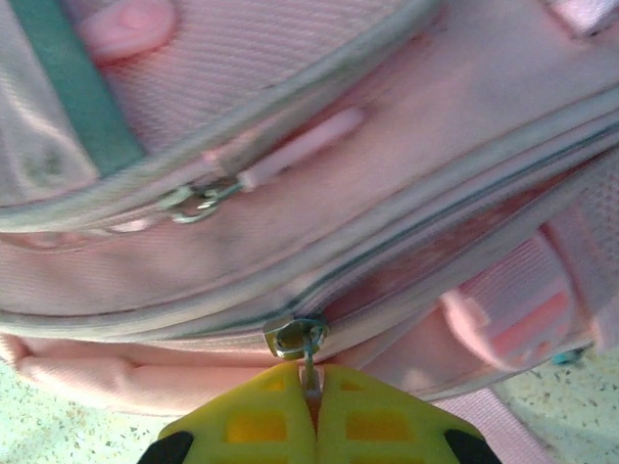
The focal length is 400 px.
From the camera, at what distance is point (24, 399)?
0.767 feet

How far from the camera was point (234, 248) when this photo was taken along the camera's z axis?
0.09m

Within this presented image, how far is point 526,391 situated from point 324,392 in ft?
0.43

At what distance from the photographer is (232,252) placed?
0.09 metres

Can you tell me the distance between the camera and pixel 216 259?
0.09m

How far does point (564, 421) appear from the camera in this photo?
6.27 inches

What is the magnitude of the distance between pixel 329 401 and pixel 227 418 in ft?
0.06

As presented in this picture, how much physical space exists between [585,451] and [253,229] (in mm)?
165

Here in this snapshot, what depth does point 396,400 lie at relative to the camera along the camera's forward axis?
0.07 metres

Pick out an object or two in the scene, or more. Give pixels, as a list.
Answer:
- metal zipper slider (295,335)

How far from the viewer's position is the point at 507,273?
0.10 meters

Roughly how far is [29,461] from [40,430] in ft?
0.06

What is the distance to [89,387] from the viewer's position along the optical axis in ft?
0.35

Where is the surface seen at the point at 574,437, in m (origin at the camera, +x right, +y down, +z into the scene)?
(0.107, 0.083, 0.157)

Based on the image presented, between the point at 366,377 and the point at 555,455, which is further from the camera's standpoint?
the point at 555,455

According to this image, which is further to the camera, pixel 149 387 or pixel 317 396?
pixel 149 387

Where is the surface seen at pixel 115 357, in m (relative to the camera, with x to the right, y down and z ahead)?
(-0.053, 0.035, 0.109)

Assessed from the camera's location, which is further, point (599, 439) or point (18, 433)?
point (18, 433)
